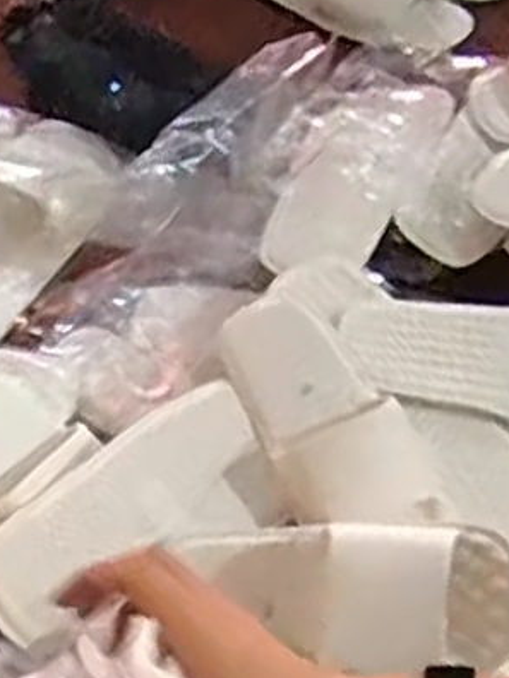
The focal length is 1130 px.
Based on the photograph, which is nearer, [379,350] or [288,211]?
[379,350]

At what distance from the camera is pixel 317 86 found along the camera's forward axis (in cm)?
98.4

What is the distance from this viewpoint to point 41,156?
98.7cm

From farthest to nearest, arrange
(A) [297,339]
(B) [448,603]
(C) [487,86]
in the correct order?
(C) [487,86] > (A) [297,339] > (B) [448,603]

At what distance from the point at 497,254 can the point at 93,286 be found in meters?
0.331

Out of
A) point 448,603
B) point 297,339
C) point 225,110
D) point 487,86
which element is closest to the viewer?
point 448,603

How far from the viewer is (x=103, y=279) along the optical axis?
36.75 inches

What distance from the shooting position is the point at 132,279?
93.5 centimetres

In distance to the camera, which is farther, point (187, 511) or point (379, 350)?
point (379, 350)

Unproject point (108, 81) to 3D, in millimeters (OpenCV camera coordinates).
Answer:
(-138, -244, 1072)

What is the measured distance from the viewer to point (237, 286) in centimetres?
92.3

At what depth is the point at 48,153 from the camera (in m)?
0.993

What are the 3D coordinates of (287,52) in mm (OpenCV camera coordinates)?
(28, -246, 977)

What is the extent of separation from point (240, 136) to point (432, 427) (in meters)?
0.291

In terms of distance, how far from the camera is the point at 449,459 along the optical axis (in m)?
0.785

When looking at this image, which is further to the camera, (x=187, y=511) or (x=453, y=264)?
(x=453, y=264)

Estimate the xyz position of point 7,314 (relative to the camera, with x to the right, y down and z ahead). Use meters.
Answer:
(-0.202, -0.020, 0.918)

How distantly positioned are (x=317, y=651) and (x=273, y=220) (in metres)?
0.365

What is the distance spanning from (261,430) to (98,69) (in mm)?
447

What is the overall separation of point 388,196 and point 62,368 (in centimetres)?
29.3

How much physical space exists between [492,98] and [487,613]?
49.8 cm

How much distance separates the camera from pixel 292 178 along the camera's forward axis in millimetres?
920

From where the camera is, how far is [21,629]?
2.238ft
